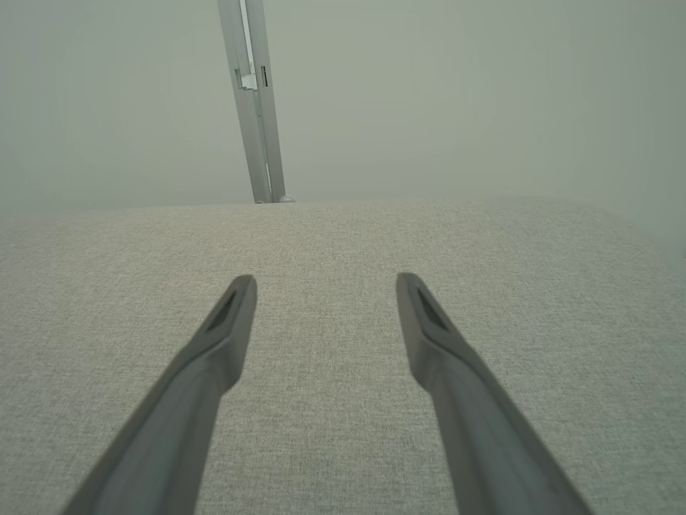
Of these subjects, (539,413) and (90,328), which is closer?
(539,413)

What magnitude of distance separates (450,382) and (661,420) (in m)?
0.203

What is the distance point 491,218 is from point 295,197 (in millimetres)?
413

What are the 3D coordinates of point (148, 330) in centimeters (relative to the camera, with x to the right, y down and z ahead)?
(-13.9, 5.2, 24.1)

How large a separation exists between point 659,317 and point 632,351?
52 mm

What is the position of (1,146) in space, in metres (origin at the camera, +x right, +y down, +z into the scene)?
(-0.693, -0.225, 0.637)

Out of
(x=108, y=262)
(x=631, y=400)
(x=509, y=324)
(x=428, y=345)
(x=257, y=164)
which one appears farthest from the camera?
(x=257, y=164)

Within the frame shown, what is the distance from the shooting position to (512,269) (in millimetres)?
304

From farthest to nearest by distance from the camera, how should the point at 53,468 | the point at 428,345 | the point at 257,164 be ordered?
1. the point at 257,164
2. the point at 53,468
3. the point at 428,345

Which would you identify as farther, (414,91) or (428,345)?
(414,91)

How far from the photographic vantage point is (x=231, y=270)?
0.297 meters

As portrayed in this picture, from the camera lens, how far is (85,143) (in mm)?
632

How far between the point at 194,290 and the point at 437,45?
0.516 m

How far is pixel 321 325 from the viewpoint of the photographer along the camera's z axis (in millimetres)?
246

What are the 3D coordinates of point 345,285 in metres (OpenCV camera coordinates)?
(0.002, 0.022, 0.280)

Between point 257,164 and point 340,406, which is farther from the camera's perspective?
point 257,164

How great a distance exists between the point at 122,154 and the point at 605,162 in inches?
35.24

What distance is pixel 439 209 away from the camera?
0.399 meters

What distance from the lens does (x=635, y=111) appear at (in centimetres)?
60.1

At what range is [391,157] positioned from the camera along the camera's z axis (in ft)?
2.122

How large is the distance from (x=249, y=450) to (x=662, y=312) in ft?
0.981

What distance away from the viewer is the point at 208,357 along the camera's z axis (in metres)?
0.077

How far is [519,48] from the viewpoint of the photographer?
0.549 metres
